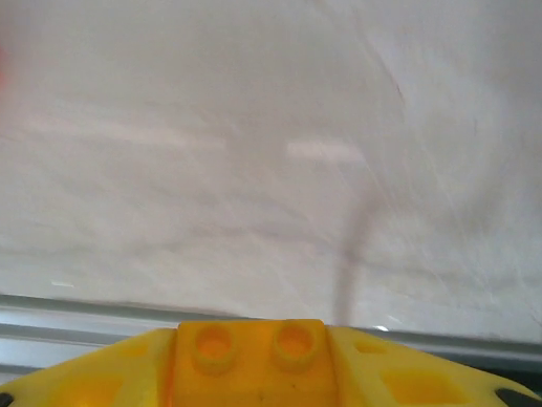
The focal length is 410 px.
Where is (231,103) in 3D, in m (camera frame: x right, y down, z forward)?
(-0.013, -0.033, 0.135)

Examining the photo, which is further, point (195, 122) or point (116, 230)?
point (116, 230)

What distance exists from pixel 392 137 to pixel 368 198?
2.5cm

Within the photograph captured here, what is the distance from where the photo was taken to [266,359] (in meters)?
0.082

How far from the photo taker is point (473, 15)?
12.3 centimetres

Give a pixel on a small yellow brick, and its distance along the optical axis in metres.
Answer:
(248, 381), 0.080 metres

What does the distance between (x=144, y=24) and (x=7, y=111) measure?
0.190ft

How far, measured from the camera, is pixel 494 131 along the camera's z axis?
14.2 centimetres

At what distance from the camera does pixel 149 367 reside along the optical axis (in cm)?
7.1

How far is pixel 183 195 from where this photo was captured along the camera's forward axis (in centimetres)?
15.3

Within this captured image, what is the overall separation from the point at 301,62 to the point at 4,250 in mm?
141

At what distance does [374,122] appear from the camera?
0.139 meters

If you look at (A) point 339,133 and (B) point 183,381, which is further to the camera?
(A) point 339,133

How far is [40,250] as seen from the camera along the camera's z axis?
16.5 centimetres

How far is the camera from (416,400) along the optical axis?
0.242ft

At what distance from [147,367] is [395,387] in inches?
1.68

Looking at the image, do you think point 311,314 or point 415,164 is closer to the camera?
point 415,164

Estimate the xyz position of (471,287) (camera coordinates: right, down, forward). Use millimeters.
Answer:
(83, 35, 178)
